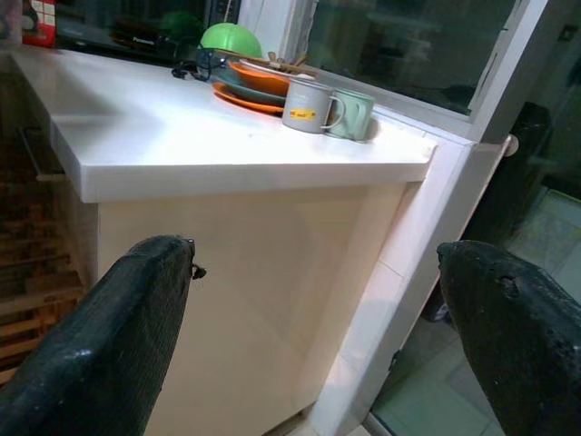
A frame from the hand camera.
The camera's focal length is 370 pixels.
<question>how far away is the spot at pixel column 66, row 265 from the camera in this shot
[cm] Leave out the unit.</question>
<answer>50.2</answer>
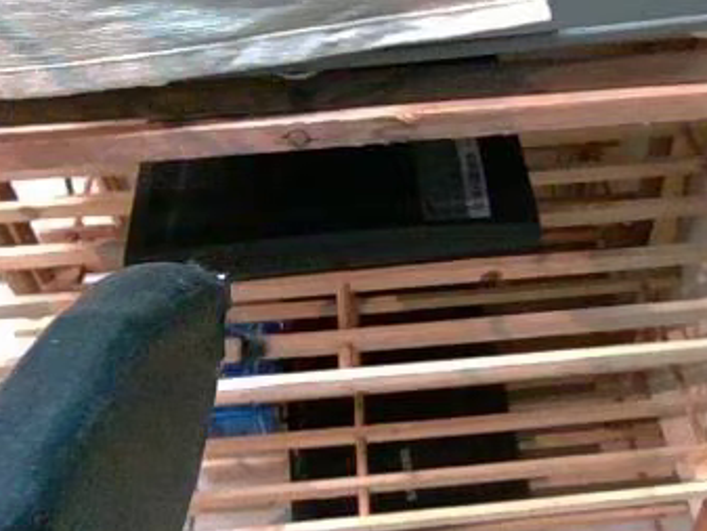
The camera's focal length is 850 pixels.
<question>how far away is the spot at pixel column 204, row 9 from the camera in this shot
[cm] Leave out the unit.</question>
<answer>32.0</answer>
